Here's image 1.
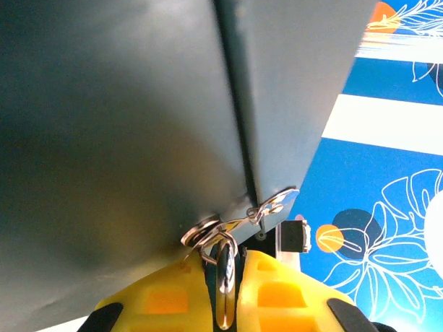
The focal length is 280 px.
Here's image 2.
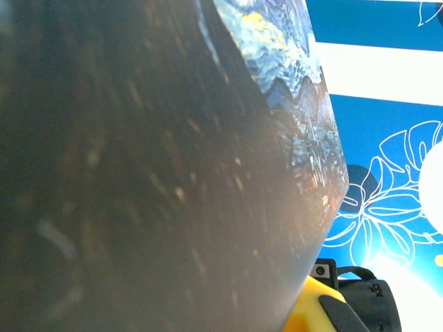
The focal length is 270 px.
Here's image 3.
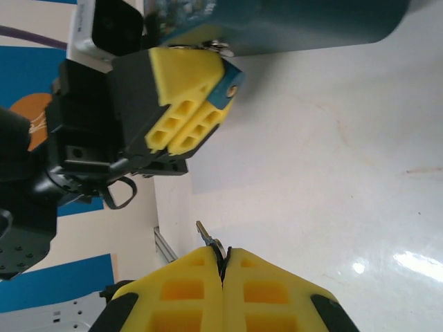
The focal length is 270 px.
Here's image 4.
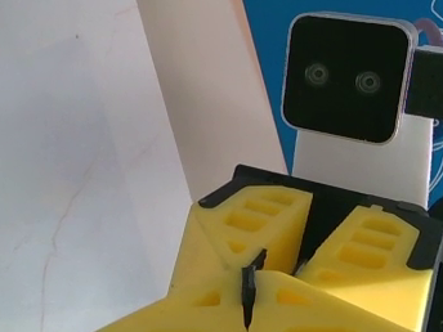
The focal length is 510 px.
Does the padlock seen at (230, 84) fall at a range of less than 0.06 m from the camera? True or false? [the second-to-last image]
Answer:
false
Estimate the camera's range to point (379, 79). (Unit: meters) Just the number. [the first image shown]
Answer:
0.667
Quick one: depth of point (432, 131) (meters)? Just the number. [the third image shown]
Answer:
0.108
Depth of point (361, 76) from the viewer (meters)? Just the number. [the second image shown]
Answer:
0.602
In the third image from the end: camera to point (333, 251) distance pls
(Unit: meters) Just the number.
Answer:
0.631
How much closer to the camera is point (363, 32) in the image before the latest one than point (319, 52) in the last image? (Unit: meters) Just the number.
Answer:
0.059
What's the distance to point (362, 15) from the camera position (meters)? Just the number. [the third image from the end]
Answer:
0.596
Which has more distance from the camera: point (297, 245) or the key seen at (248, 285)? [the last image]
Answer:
point (297, 245)
